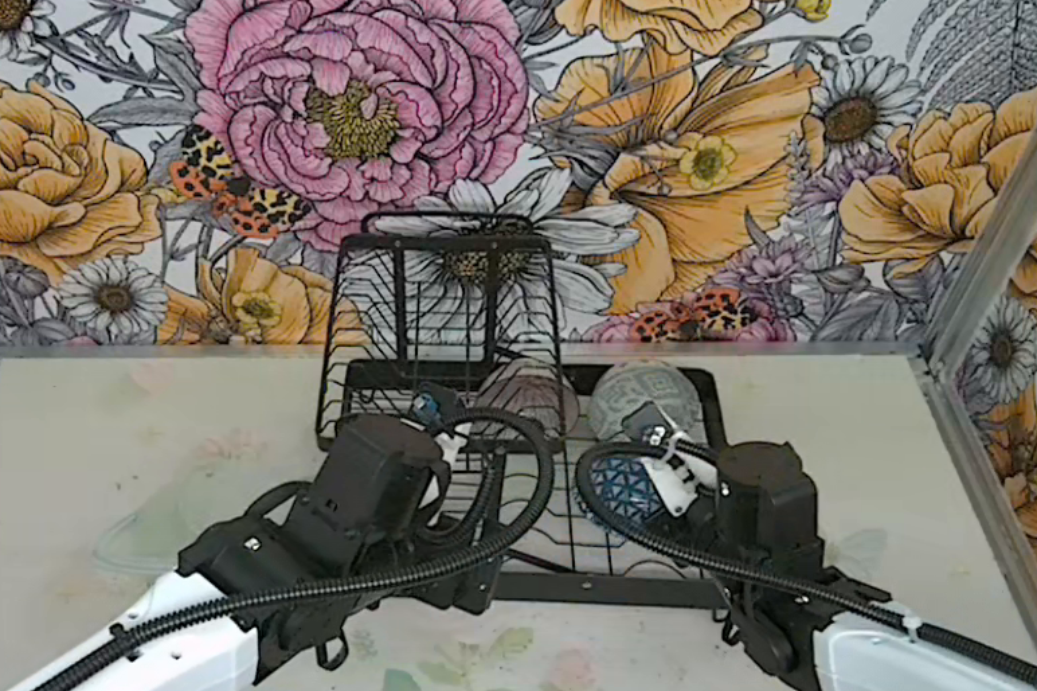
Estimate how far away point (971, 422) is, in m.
1.232
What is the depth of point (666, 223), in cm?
114.5
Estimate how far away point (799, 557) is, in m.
0.704
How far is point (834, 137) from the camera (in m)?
1.060
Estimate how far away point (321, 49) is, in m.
0.982
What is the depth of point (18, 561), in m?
1.051
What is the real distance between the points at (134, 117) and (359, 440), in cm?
61.5
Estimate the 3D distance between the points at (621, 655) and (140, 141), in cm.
71.2
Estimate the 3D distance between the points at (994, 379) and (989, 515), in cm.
17.4
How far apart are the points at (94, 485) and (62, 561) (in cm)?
10.2
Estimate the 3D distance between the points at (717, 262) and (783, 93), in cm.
21.9
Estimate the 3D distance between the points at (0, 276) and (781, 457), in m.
0.911
